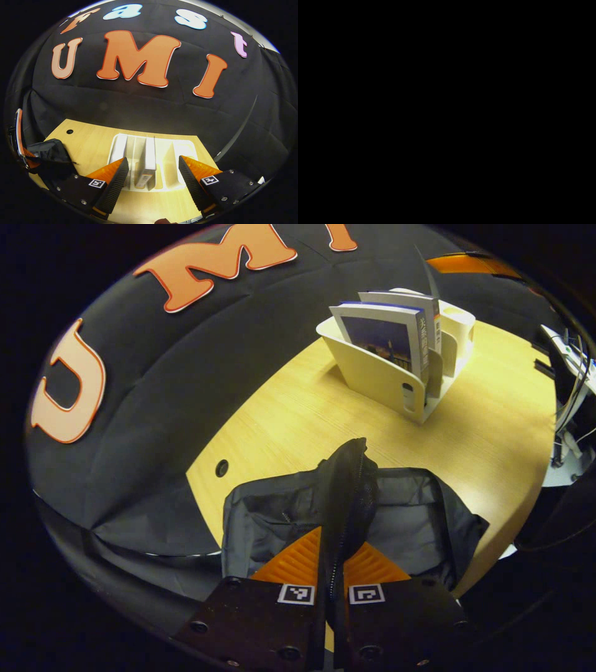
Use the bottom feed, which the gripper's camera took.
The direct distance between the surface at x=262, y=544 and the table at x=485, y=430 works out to 49.5 cm.
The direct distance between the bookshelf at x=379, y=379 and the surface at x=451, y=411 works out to 17.5 cm.
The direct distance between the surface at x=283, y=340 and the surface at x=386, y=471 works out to 51.7 cm.
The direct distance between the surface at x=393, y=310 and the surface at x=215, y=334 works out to 41.2 cm.
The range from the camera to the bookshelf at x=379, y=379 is 31.9 cm.
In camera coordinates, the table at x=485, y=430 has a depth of 26.1 cm.
